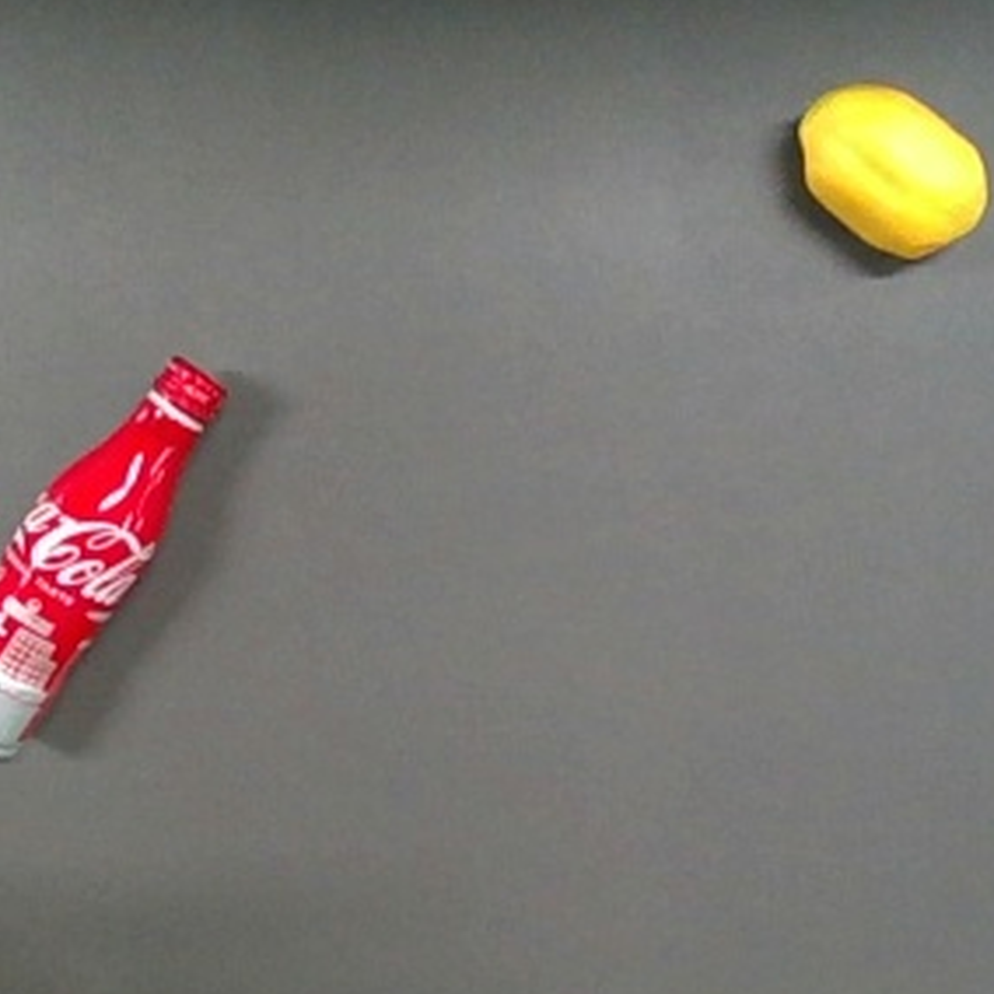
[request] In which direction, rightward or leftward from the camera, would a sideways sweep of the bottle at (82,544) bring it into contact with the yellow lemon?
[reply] rightward
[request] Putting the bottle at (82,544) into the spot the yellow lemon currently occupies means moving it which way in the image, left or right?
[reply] right
